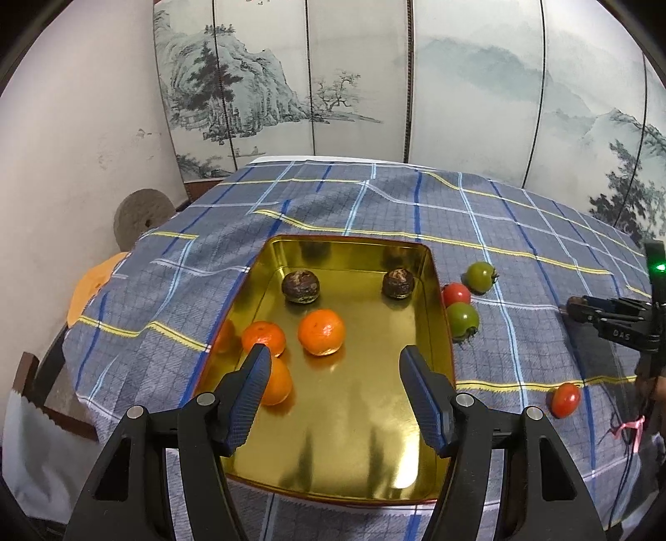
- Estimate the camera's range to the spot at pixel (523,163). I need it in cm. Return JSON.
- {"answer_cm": 69.2}
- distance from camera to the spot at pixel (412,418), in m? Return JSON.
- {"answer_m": 0.178}
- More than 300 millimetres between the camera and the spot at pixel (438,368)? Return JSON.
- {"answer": false}
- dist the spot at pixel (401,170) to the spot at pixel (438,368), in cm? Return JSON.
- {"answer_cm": 49.0}
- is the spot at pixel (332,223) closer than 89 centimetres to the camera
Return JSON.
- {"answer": true}
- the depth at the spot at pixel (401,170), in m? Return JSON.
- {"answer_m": 0.543}
